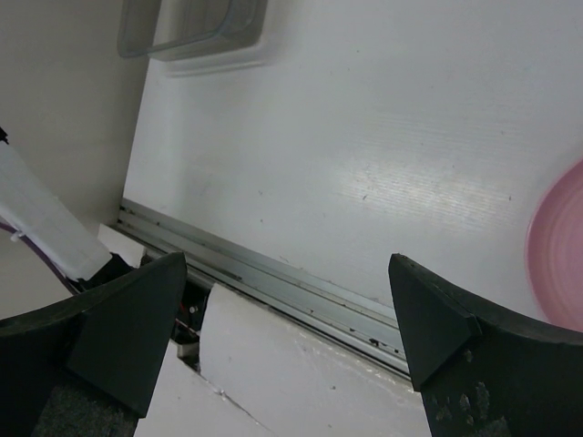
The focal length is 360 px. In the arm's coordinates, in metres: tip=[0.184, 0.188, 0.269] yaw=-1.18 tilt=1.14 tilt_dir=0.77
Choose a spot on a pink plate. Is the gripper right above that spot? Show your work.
Pink plate: at (553, 254)
Where the gripper would land: (457, 263)
Offset right in the picture ~ 0.078 m
Offset up in the picture ~ 0.007 m
Picture right, in the arm's axes = (cos(yaw), sin(yaw)) = (cos(-1.18), sin(-1.18)) = (0.381, -0.925)
Picture up, in the arm's axes = (-sin(yaw), cos(yaw)) = (0.925, 0.381)
Move = offset right * picture right + offset up * picture up = 0.078 * (0.381, -0.925) + 0.007 * (0.925, 0.381) = (0.036, -0.069) m
Target = tip + move = (0.184, 0.188) + (0.036, -0.069) = (0.220, 0.119) m
Distance to move = sqrt(0.036**2 + (-0.069)**2) = 0.078 m
Lined up (within 0.02 m)? 0.078 >= 0.02, so no
